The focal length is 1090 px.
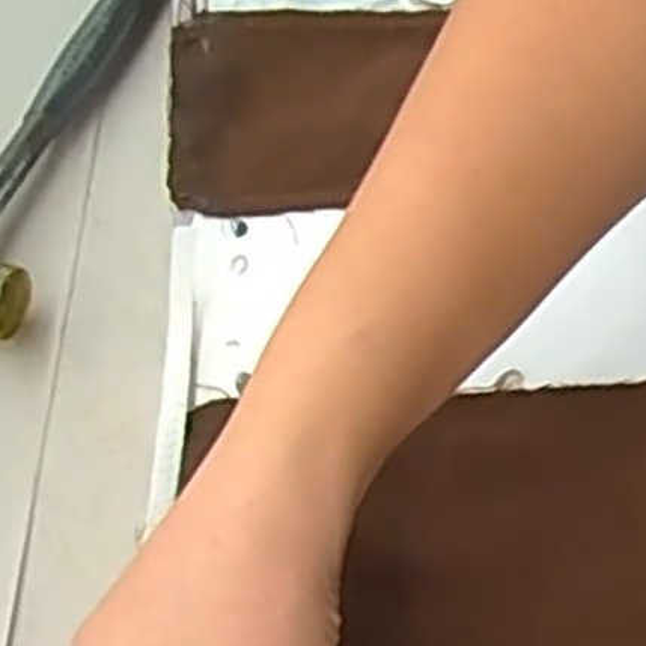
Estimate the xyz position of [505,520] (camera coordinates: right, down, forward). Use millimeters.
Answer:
(57, 62, 346)

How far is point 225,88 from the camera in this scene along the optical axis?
18.47 inches

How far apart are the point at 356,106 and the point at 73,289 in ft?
0.48

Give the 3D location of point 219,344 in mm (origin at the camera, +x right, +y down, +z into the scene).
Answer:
(-37, 7, 387)

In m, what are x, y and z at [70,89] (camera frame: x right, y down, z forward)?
(-0.106, -0.097, 0.454)

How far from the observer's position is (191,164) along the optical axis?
0.43 metres

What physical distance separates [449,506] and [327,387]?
0.351ft

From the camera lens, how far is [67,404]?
371mm

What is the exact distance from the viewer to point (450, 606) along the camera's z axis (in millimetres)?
326

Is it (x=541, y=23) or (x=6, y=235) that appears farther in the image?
(x=6, y=235)

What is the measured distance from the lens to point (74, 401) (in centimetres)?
37.2

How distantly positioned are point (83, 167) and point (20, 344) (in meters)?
0.09

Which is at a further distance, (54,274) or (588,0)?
(54,274)

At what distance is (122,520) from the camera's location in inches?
13.47

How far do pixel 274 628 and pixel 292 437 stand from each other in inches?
1.69

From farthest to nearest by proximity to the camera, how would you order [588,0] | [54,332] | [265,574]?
[54,332]
[588,0]
[265,574]

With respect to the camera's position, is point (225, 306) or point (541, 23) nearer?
point (541, 23)

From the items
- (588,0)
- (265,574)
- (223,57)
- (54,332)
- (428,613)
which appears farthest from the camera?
(223,57)

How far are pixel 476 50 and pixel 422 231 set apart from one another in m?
0.05

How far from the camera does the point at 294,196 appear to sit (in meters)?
0.43

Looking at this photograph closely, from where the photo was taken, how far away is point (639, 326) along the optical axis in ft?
1.29

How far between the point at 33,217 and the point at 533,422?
20.8 centimetres

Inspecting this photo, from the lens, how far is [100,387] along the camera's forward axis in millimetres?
377
